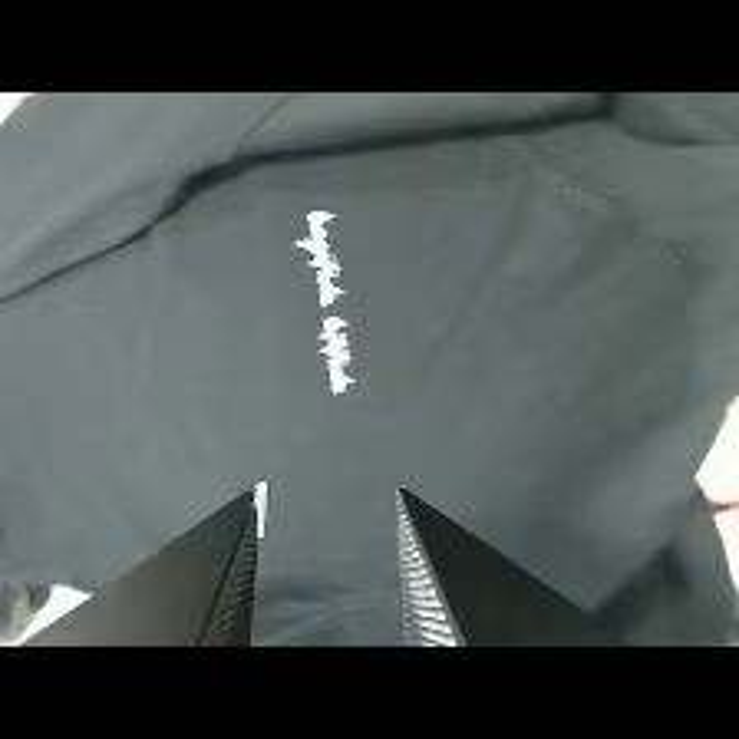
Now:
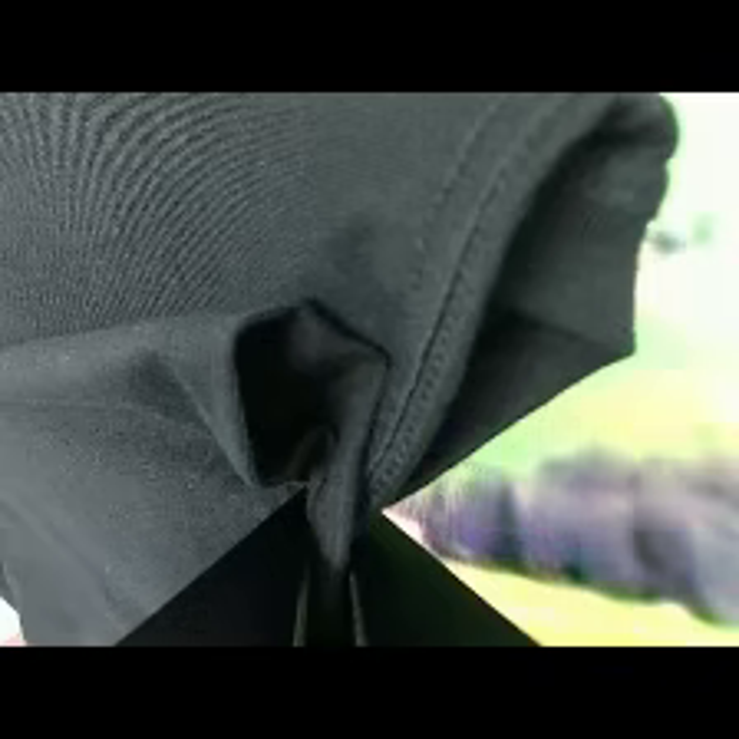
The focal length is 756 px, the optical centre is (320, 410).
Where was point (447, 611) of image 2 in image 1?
on the gripper
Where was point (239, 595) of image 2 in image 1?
on the gripper
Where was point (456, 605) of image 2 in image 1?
on the gripper
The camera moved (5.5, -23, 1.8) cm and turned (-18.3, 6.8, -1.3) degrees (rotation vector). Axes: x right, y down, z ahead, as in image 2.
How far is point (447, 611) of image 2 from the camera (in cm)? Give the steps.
Same point in image 1: it moves with the camera, so can't triangulate
Estimated depth: about 13.1 cm
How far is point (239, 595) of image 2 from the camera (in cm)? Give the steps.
Same point in image 1: it moves with the camera, so can't triangulate
Estimated depth: about 13.4 cm
